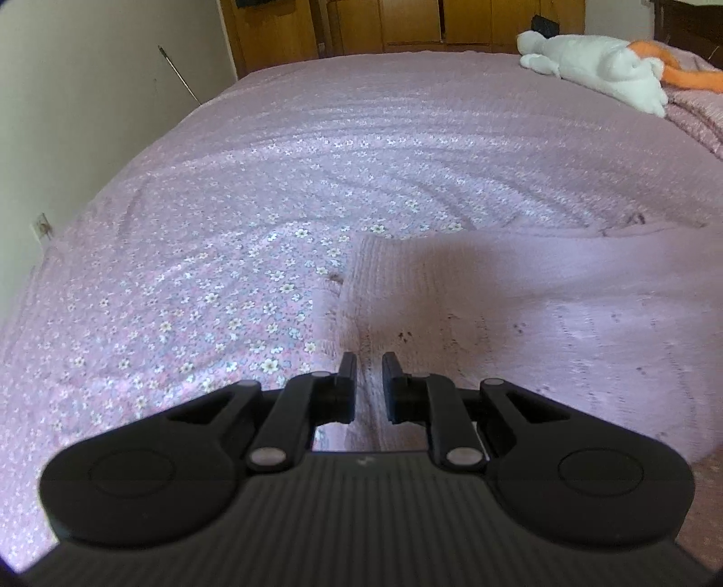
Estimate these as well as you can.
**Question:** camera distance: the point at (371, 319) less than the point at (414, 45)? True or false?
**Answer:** True

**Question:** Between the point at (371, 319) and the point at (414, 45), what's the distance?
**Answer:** 264.8 centimetres

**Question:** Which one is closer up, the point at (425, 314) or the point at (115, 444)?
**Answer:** The point at (115, 444)

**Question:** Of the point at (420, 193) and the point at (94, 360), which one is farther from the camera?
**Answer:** The point at (420, 193)

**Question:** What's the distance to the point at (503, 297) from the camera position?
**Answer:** 22.8 centimetres

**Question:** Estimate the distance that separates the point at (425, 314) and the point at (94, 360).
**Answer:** 28.5 centimetres

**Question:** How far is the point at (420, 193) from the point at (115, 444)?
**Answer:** 32.6 centimetres

